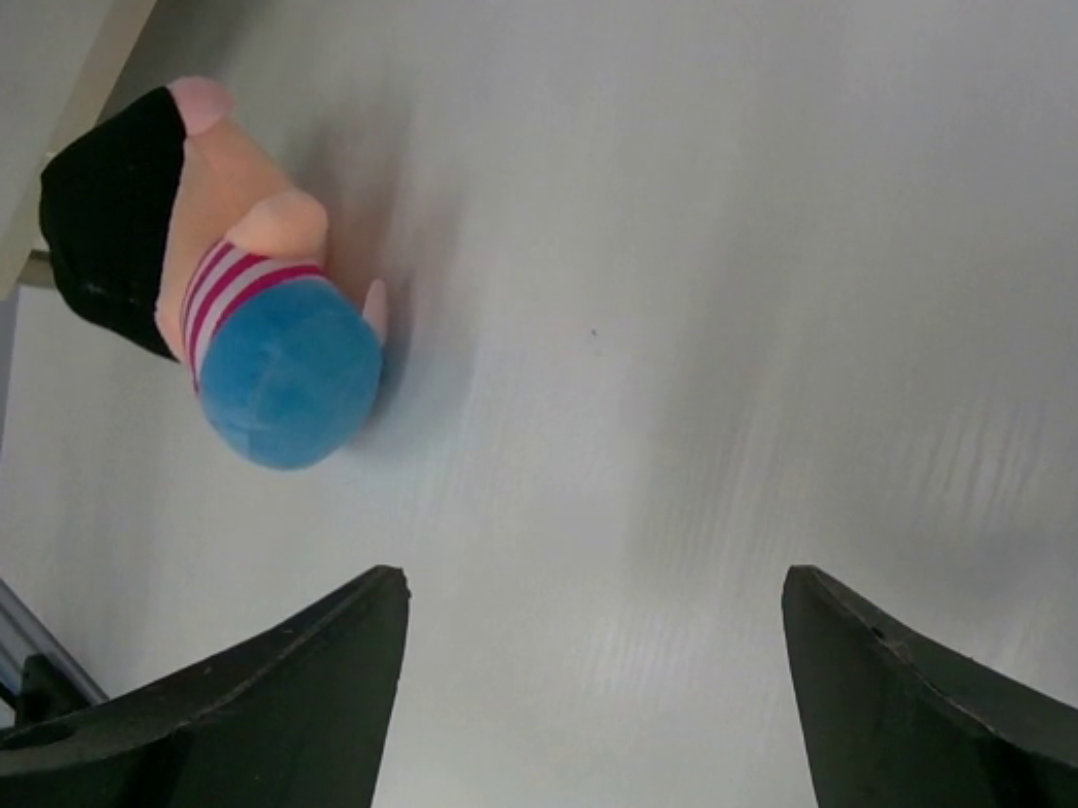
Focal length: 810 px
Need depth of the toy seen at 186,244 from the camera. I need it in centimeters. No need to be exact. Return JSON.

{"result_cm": 32}

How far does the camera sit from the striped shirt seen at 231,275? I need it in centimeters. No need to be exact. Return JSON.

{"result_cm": 31}

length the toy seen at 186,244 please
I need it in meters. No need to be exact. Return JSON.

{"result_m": 0.16}

